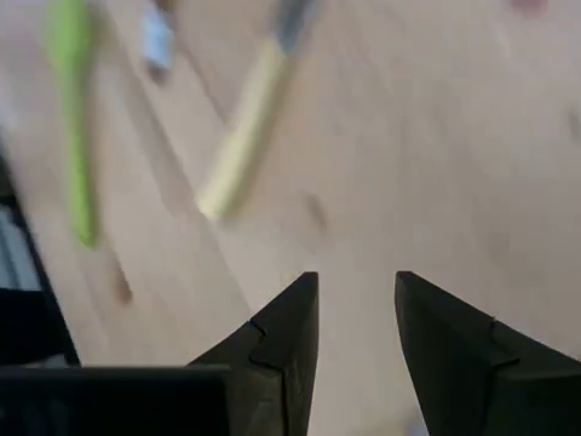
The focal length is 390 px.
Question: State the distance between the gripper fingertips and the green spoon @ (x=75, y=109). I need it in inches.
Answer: ~12.2 inches

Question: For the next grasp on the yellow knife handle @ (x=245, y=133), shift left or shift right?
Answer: Left

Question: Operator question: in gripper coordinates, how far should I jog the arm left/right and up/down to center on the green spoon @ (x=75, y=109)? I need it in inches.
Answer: Left: 8.1 inches and up: 1.2 inches

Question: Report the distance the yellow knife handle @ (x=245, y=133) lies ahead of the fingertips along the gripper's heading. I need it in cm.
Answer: ~15.2 centimetres

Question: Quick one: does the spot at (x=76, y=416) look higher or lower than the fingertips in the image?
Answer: Lower

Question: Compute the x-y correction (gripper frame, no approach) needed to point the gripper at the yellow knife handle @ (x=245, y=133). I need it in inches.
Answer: Left: 2.2 inches and up: 0.8 inches

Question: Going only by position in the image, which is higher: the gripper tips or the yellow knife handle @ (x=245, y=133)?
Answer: The yellow knife handle @ (x=245, y=133)

